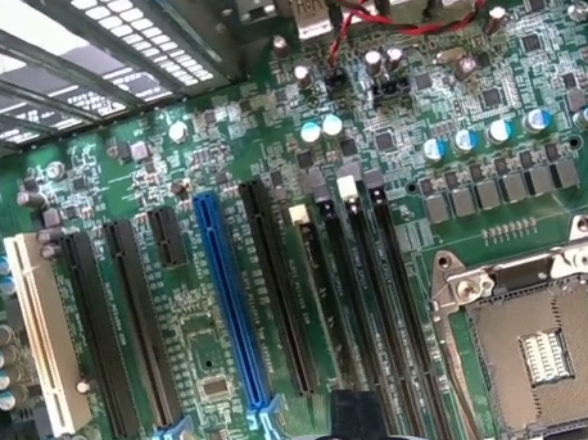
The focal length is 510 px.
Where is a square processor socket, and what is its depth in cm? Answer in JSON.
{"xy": [541, 338], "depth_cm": 20.1}
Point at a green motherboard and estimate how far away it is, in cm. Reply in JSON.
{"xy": [230, 157], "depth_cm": 21.6}
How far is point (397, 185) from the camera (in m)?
0.21
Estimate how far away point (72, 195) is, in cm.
22.3
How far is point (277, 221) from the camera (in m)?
0.21
